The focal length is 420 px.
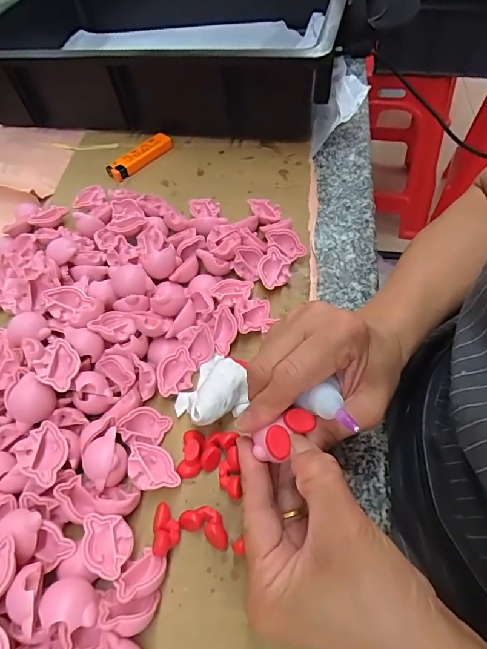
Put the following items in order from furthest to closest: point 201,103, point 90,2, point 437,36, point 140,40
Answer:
point 437,36 > point 140,40 > point 90,2 > point 201,103

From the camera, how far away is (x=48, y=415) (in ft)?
0.917

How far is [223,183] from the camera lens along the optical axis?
1.474ft

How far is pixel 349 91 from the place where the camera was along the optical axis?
48.2 centimetres

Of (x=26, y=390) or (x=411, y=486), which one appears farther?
(x=411, y=486)

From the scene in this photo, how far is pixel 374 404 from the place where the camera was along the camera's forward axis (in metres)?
0.238

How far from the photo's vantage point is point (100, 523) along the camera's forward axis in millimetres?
246

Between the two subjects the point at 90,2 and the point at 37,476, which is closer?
the point at 37,476

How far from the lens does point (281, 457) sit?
21.7cm

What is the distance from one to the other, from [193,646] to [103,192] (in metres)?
0.382

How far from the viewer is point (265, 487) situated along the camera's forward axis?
0.730 feet

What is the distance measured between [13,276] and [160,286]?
0.124 m

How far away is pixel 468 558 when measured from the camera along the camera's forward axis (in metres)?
0.279

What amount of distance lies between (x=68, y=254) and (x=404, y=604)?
323 mm

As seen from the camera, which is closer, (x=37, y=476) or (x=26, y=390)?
(x=37, y=476)

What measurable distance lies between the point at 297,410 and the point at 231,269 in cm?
16.5

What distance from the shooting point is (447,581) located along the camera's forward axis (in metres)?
0.310

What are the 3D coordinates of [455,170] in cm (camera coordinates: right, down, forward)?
(70.7, -51.3, 138.8)

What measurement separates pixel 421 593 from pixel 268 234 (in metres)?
0.276

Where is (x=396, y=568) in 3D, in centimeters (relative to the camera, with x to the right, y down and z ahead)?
(6.8, 10.8, 18.5)

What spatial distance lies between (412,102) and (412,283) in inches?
42.41

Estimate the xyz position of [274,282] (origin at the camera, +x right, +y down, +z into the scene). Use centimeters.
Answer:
(2.6, -3.5, 35.1)

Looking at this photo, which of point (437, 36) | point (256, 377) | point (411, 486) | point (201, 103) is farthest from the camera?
point (437, 36)
